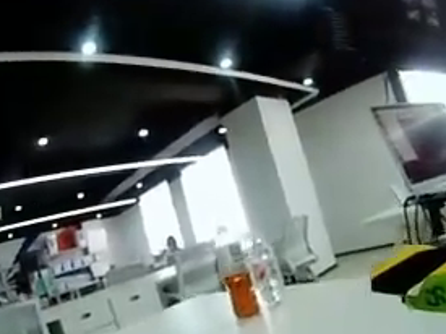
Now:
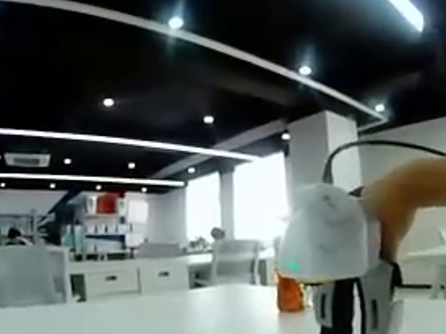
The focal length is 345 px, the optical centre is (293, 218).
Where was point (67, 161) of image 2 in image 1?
[18, 208]
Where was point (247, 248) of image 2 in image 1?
[208, 251]
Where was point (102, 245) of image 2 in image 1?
[72, 281]
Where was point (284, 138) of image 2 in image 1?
[221, 132]
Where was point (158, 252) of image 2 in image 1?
[125, 275]
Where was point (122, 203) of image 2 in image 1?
[81, 235]
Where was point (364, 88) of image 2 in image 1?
[288, 65]
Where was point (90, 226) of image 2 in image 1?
[55, 266]
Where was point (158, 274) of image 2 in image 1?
[129, 300]
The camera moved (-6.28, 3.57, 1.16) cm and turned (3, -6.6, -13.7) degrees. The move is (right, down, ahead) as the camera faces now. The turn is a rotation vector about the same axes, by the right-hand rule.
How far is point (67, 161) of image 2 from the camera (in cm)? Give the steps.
Match in image 1: (18, 208)
Lens distortion: too large to triangulate
Depth by eye ≈ 535.1 cm
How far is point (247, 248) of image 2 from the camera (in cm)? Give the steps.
Match in image 1: (208, 251)
Lens distortion: small
With the camera's turn undone = (208, 251) rotated by (-3, 6.6, 13.7) degrees = (241, 252)
Parallax in x = 241 − 247 = -6 px, too small to triangulate
Depth by eye ≈ 282.7 cm
